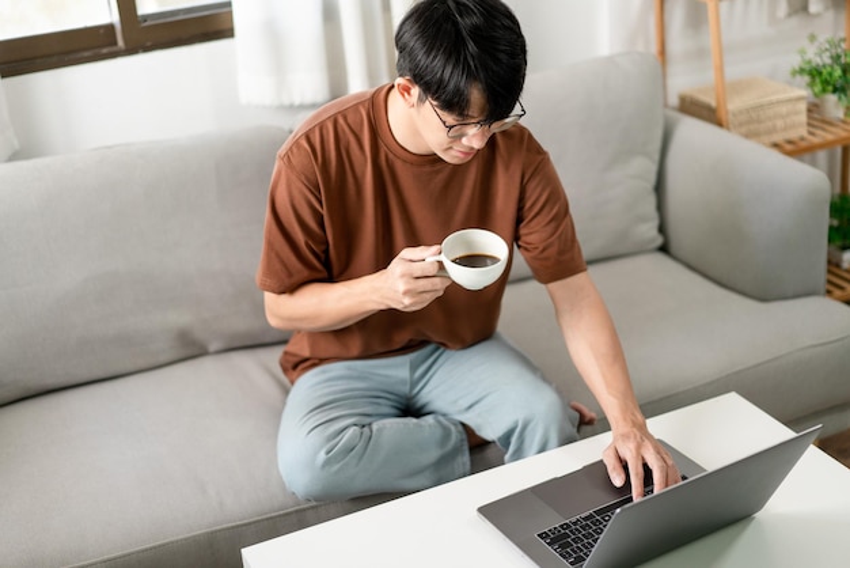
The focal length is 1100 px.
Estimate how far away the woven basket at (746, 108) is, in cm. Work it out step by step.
Opposite edges: (678, 94), (807, 128)
Actual size ≈ 35.2 cm
Apparent size = √((807 - 678)² + (128 - 94)²) = 133 px
Distance = focal length · actual size / apparent size = 1100 · 35.2 / 133 = 291.1 cm
